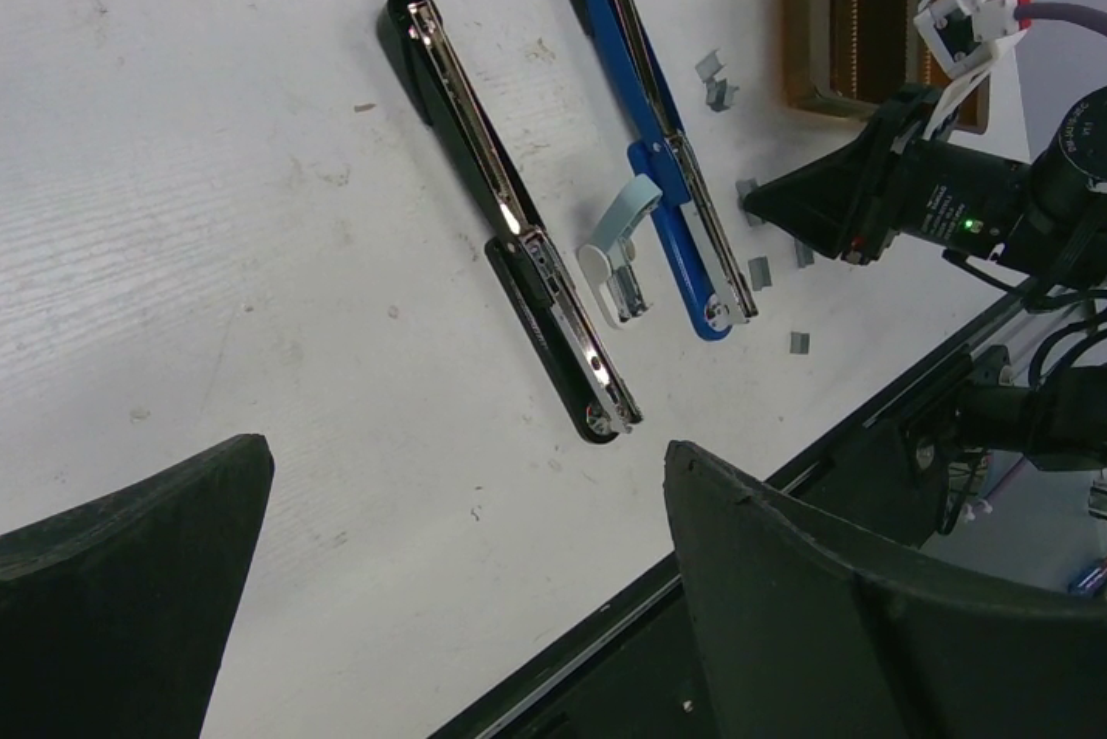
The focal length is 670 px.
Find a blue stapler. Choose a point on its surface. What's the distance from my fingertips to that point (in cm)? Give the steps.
Where the fingertips would meet: at (465, 451), depth ≈ 14.9 cm
Blue stapler: at (717, 301), depth ≈ 47.9 cm
Ahead = object depth - fingertip depth = 47.9 - 14.9 = 33.0 cm
Right of the fingertips ≈ 16.9 cm
Down from the fingertips ≈ -7.0 cm
Total distance = sqrt(ahead^2 + right^2 + down^2) = sqrt(33.0^2 + 16.9^2 + (-7.0)^2) = 37.7 cm
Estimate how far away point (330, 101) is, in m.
0.350
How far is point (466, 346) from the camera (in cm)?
39.6
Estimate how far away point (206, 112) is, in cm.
32.1
